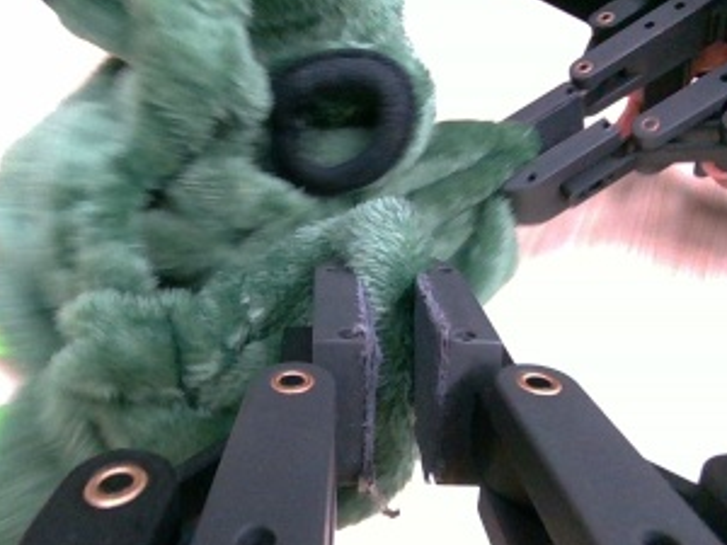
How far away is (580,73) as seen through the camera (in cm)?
18.3

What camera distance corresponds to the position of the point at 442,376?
0.079 meters

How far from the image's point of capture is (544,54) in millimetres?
315

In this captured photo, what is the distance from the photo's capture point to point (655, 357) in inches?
8.13

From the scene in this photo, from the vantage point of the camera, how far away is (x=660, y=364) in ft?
0.674

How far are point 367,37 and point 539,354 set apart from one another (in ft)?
0.427

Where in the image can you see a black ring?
(345, 119)

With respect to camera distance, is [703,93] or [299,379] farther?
[703,93]

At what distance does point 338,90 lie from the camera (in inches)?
4.45

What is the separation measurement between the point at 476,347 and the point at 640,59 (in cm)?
15.5

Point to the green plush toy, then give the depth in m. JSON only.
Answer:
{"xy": [190, 277], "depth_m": 0.117}

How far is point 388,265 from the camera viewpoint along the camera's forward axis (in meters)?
0.106

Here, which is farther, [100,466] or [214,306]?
[214,306]

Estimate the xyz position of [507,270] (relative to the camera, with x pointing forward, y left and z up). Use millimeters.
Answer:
(163, -44, 1)

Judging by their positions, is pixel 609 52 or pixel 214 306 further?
pixel 609 52

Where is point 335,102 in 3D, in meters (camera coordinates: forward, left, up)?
(0.118, 0.006, 0.038)

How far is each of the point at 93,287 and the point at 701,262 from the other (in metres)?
0.252

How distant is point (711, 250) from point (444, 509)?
188 mm

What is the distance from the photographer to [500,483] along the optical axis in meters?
0.072
